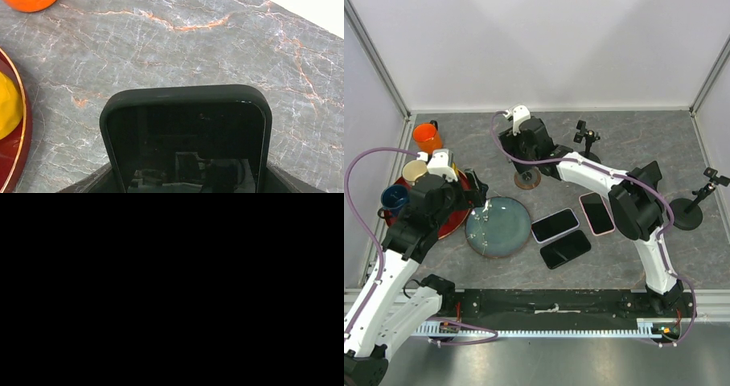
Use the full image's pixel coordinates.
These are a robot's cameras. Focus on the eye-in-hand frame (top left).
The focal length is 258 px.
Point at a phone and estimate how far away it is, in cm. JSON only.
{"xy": [186, 137], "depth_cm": 11.3}
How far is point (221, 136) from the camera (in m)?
0.11
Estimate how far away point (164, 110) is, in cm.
10.6
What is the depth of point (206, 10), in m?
0.35
